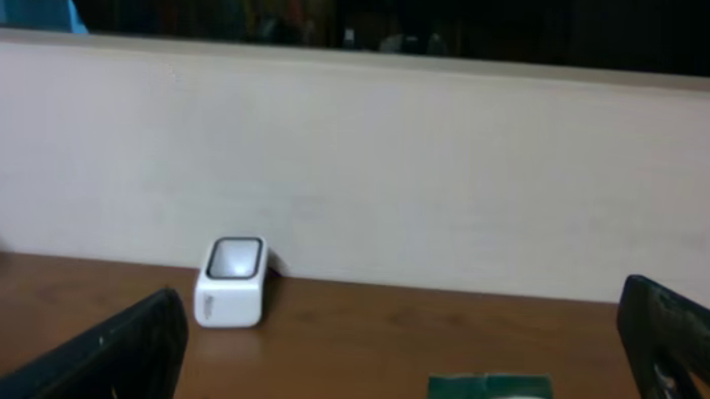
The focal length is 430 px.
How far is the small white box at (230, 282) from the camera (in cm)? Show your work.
Real size ≈ 13.0 cm
Edges: (230, 237), (230, 326)
Size in the image = 326 - 237 = 89 px
Distance from the camera = focal length * real size / size in the image = 430 * 13.0 / 89 = 62.8 cm
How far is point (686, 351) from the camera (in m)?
0.07
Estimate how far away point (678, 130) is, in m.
0.65
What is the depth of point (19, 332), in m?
0.56
